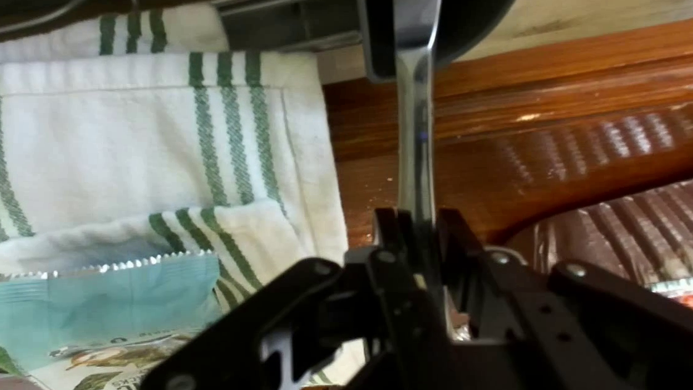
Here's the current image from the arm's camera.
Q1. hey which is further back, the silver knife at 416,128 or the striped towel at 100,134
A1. the striped towel

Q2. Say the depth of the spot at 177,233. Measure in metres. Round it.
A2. 0.20 m

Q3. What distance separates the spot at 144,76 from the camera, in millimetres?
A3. 179 mm

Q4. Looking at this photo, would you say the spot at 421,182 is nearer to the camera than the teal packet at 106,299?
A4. yes

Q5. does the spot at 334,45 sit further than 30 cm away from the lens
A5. no

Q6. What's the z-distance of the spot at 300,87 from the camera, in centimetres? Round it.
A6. 18 cm

